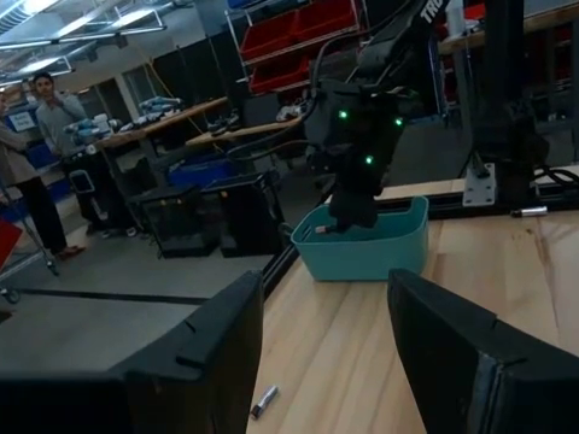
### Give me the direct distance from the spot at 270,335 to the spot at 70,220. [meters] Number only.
4.80

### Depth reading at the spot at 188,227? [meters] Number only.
2.95

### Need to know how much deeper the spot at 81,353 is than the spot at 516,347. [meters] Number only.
2.11

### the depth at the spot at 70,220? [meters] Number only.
4.58

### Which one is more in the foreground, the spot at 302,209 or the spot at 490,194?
spot at 490,194

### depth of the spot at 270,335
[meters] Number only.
0.54

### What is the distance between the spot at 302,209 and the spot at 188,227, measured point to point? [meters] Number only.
0.89

